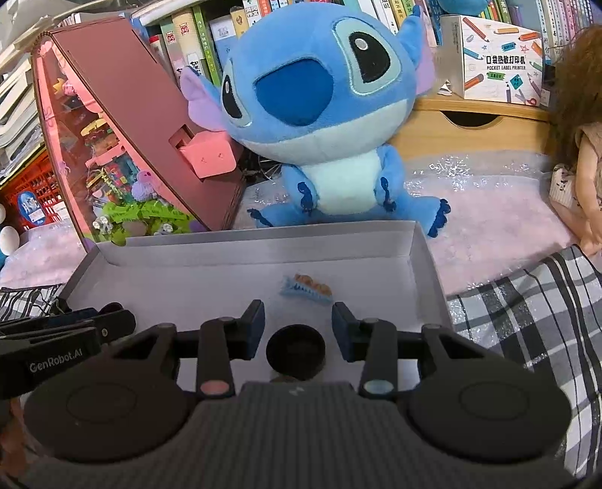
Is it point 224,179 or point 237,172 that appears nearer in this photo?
point 224,179

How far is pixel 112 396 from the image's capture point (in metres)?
0.04

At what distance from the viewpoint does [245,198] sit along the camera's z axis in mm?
290

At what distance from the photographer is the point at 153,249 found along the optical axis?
8.85 inches

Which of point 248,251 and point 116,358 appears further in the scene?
point 248,251

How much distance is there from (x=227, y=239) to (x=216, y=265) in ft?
0.09

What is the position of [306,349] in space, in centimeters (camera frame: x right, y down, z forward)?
(0.5, 6.2, 15.1)

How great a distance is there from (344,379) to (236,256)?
0.397 ft

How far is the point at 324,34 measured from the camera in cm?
12.9

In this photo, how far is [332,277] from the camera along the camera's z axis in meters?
0.19

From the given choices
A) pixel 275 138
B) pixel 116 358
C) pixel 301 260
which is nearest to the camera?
pixel 116 358

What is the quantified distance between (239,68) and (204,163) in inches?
3.70

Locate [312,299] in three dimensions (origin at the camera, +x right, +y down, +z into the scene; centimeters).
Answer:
(1.0, 3.9, 18.2)

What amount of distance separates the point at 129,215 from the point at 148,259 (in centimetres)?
4.6

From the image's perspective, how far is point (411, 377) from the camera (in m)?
0.12

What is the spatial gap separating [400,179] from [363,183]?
3.0cm

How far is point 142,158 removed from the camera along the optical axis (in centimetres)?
18.4

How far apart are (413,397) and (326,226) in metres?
0.15

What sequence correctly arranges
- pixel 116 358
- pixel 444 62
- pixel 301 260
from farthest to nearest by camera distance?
pixel 444 62 > pixel 301 260 > pixel 116 358

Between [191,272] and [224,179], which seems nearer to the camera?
[191,272]

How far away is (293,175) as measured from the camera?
21.6 centimetres

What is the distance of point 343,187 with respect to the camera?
20.3 cm

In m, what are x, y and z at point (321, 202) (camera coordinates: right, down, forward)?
(0.018, -0.029, 0.213)
